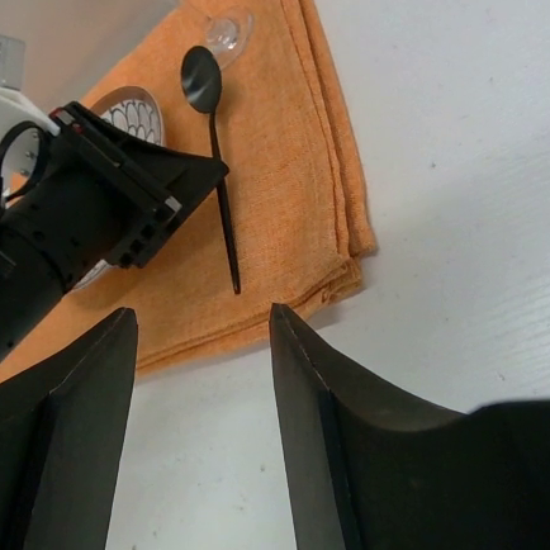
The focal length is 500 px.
The lateral move that lines the hand up with the cloth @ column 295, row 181 is 2.2 in to the right.
The remaining forward travel before the fingers are even with the black spoon is 10.6 in.
The left/right displacement of the black spoon relative to the tool tip is 0.3 in to the left.
The distance between the camera and the cloth comes out to 12.9 in.
